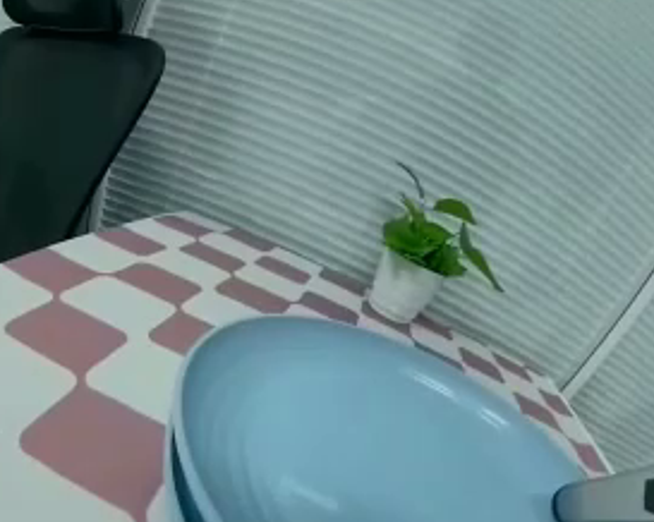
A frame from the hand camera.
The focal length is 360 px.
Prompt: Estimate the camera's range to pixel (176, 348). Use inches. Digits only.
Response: 11.0

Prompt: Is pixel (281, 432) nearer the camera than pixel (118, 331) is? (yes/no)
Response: Yes.

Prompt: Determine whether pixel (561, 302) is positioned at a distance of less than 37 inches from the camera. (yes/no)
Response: Yes.

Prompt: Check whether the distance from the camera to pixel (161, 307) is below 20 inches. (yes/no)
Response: Yes.

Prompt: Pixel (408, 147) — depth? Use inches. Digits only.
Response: 25.3

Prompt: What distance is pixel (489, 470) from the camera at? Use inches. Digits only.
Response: 6.2

